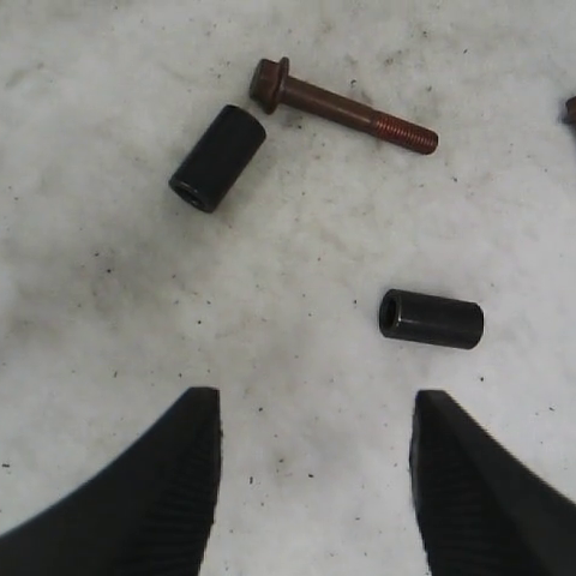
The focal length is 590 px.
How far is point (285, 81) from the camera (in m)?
0.202
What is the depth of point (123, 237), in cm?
19.5
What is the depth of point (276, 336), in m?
0.205
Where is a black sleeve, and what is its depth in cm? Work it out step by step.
Position in the image: (431, 319)
Edge pixels: (380, 311), (483, 327)
Size in the image = √((483 - 380)² + (327 - 311)²) = 104 px
Actual size ≈ 3.7 cm
Distance from the camera = focal length · actual size / size in the image = 590 · 3.7 / 104 = 21.0 cm
